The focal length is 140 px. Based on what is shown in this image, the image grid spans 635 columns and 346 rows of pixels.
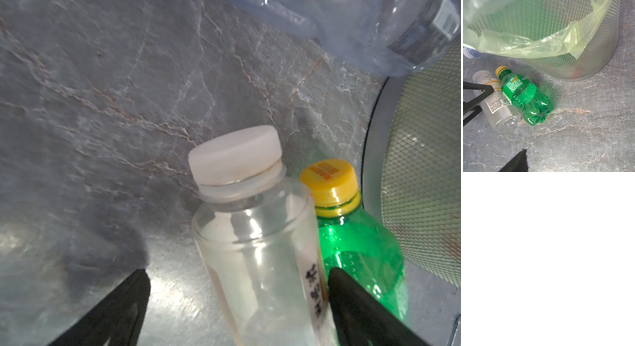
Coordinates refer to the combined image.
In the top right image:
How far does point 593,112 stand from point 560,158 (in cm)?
11.2

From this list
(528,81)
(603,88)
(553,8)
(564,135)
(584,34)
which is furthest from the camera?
(528,81)

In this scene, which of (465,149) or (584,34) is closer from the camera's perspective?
(584,34)

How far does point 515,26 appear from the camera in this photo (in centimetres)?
12.2

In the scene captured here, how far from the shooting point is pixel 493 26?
0.12m

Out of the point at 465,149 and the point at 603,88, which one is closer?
the point at 603,88

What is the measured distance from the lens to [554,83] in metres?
0.34

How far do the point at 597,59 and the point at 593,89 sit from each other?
71 millimetres

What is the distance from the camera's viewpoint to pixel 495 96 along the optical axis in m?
0.34

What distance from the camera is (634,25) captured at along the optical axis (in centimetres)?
27.2

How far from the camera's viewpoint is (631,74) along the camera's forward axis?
0.26 metres

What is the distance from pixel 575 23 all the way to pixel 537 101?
0.20 metres

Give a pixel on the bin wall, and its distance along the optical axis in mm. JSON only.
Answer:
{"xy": [557, 15], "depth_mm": 113}

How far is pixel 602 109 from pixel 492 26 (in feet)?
0.77

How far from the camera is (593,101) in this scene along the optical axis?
28.6cm

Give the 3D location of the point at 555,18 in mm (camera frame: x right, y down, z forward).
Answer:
(6, -53, 115)

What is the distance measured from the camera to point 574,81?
0.32 m

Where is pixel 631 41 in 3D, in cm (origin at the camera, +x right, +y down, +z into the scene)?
(18.2, -9.3, 26.9)
